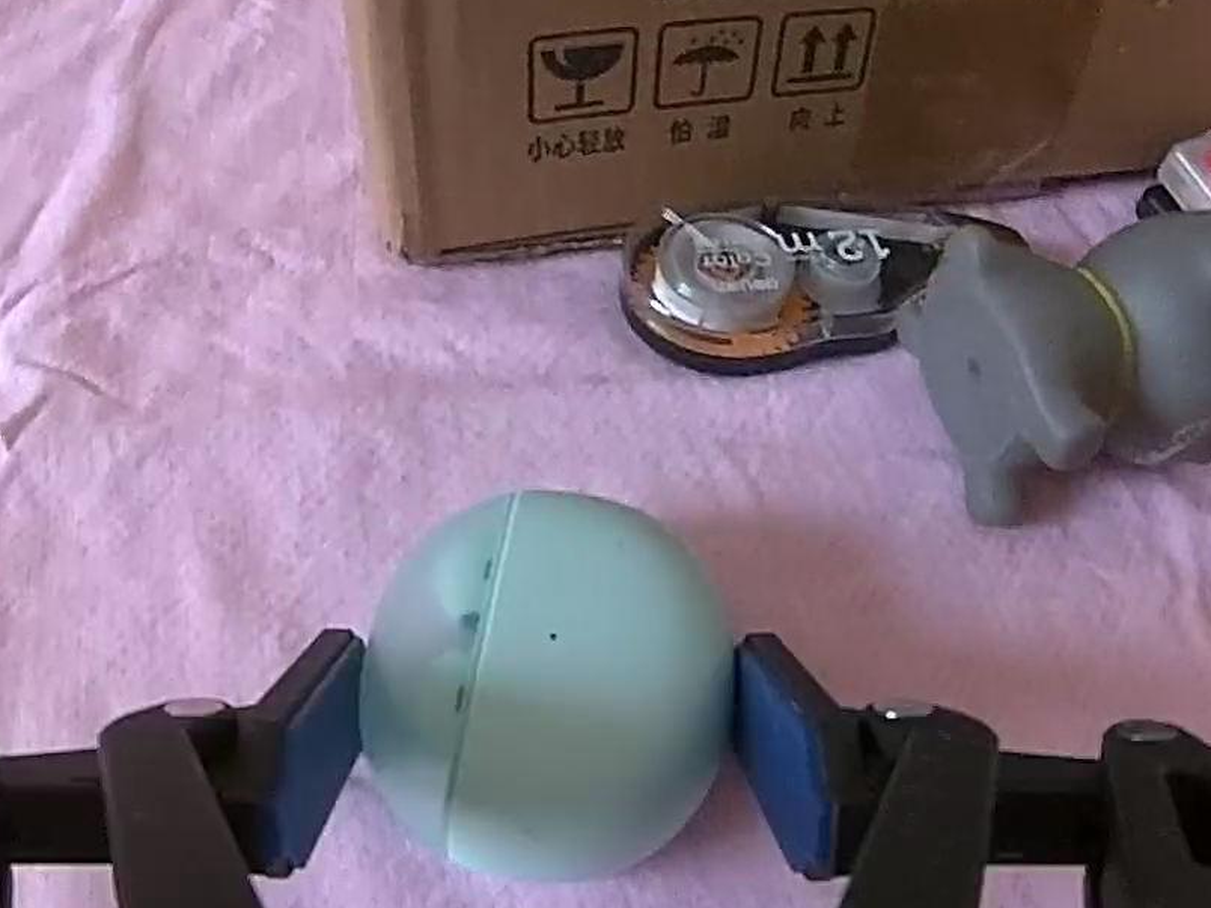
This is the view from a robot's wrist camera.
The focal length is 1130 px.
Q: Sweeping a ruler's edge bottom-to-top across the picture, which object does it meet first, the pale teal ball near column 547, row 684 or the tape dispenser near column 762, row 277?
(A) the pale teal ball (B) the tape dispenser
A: A
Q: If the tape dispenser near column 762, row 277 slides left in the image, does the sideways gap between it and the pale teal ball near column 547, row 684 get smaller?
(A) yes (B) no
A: A
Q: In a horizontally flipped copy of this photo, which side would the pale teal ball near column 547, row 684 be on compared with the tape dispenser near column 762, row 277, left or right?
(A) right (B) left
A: A
